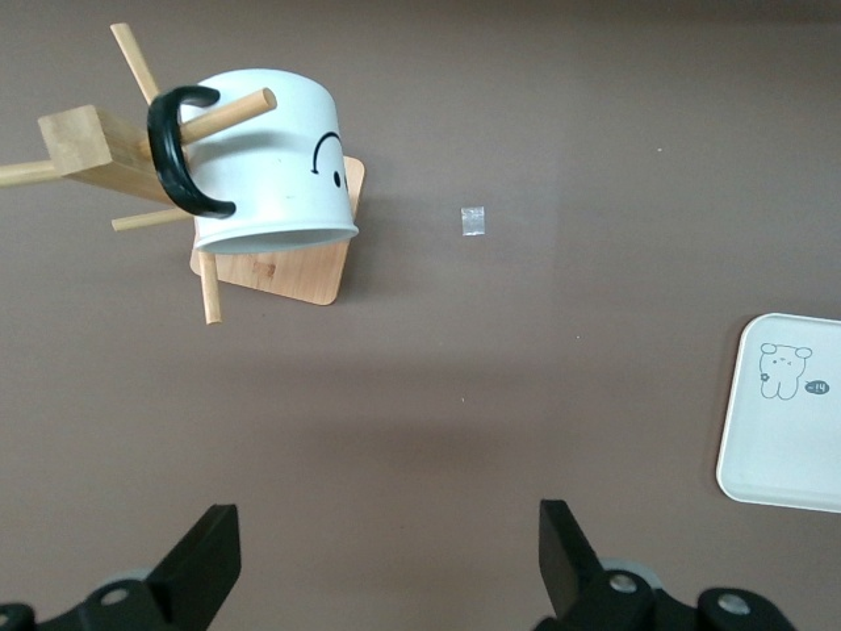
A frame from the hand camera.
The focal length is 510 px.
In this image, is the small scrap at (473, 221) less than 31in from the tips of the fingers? yes
